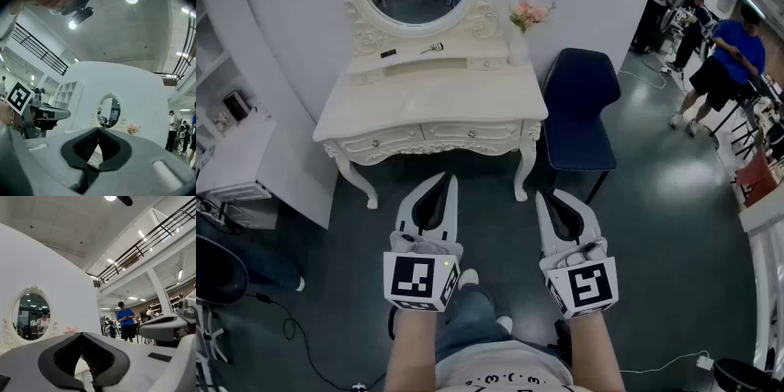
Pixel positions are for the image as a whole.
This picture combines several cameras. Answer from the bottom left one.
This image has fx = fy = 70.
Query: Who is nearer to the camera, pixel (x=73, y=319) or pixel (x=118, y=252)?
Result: pixel (x=73, y=319)
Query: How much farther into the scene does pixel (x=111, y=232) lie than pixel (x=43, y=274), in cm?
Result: 271cm
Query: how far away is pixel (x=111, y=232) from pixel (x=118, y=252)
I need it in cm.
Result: 130cm
